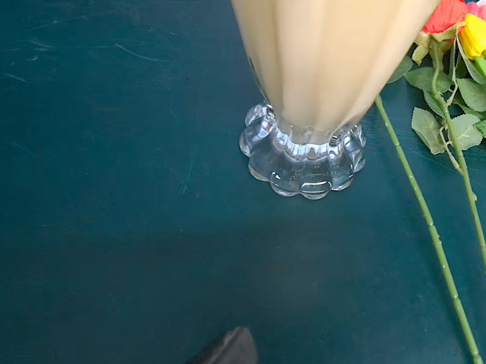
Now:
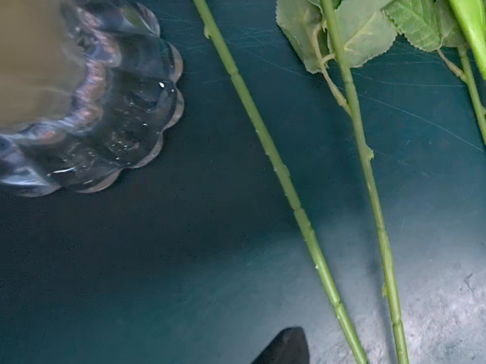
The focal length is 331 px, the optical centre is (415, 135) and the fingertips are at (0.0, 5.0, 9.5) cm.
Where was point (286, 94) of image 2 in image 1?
[417, 166]
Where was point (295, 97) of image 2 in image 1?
[422, 168]
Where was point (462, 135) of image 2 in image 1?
out of view
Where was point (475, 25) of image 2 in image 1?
out of view
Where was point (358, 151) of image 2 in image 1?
[467, 195]
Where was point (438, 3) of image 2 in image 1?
out of view
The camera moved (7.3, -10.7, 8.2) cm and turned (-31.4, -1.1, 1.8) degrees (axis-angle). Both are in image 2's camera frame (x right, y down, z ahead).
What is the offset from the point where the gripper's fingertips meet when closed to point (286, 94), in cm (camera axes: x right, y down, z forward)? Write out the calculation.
In image 1: (417, 166)
Lens distortion: small
Corrected for the turn = (417, 166) rotated by (31.4, 1.1, -1.8) degrees = (422, -27)
Shift in x = 422 - 286 = 136 px
Pixels from centre = 422 - 415 = 7 px
Depth = (focal length × move right - pixels from centre × move ahead) / shift = (331 × 7.3 - 7 × 8.2) / 136 = (2416.3 - 57.4) / 136 = 2358.9 / 136 = 17.3 cm
Right of the camera = (x - centre x) × depth / focal length = (286 - 415) × 17.3 / 331 = -6.7 cm
Down from the camera = (y - centre y) × depth / focal length = (94 - 135) × 17.3 / 331 = -2.1 cm
From the fingertips = (right, down, depth) - fingertips = (-6.7, -2.1, 17.3) - (0.0, 5.0, 9.5) = (-6.7, -7.1, 7.8) cm
Would the fingertips close on that exact spot? no
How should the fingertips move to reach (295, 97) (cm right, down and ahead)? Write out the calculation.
In image 1: (422, 168)
Lens distortion: small
Corrected for the turn = (422, 168) rotated by (31.4, 1.1, -1.8) degrees = (428, -25)
Shift in x = 428 - 295 = 133 px
Pixels from centre = 428 - 415 = 13 px
Depth = (focal length × move right - pixels from centre × move ahead) / shift = (331 × 7.3 - 13 × 8.2) / 133 = (2416.3 - 106.6) / 133 = 2309.7 / 133 = 17.4 cm
Right of the camera = (x - centre x) × depth / focal length = (295 - 415) × 17.4 / 331 = -6.3 cm
Down from the camera = (y - centre y) × depth / focal length = (97 - 135) × 17.4 / 331 = -2.0 cm
From the fingertips = (right, down, depth) - fingertips = (-6.3, -2.0, 17.4) - (0.0, 5.0, 9.5) = (-6.3, -7.0, 7.9) cm
Would the fingertips close on that exact spot? no
